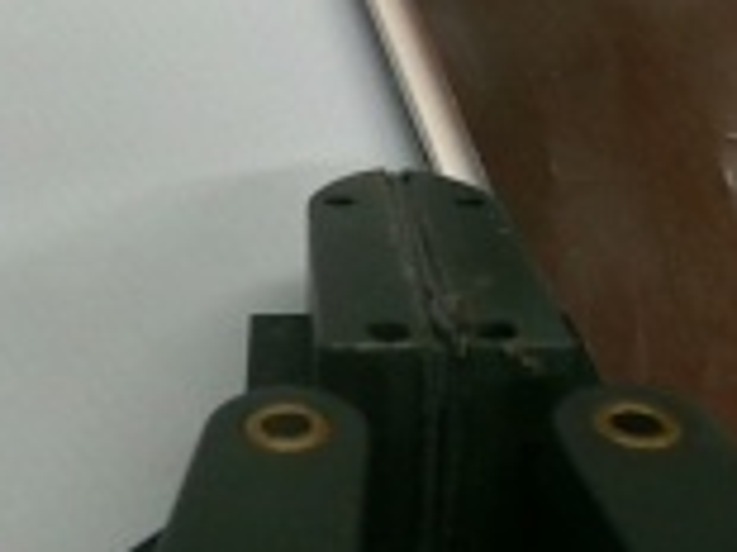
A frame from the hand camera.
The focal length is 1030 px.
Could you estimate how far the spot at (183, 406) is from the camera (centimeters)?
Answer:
10.5
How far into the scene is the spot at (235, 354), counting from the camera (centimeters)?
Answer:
10.8
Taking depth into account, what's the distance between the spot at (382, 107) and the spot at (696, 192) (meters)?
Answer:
0.038
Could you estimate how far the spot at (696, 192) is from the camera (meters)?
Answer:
0.123
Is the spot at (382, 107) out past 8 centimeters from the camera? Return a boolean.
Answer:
True
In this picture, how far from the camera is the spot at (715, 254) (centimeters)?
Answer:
12.0
